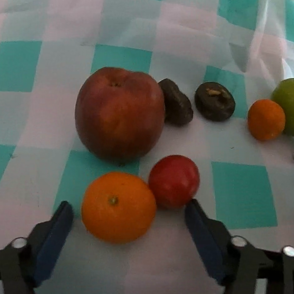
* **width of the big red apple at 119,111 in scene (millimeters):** 58
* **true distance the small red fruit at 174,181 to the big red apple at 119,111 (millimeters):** 50
